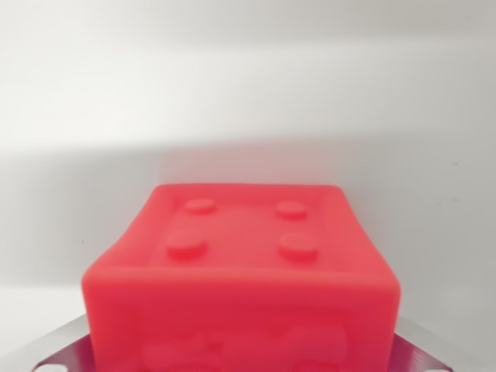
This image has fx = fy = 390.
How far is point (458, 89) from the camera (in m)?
0.107
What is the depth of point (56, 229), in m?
0.121
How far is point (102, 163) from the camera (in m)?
0.115
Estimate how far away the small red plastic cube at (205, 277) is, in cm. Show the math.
Real size ≈ 5.8 cm
Edges: (84, 277), (395, 277)
Apparent size = 395 - 84 = 311 px
Distance = focal length × real size / apparent size = 390 × 5.8 / 311 = 7.3 cm
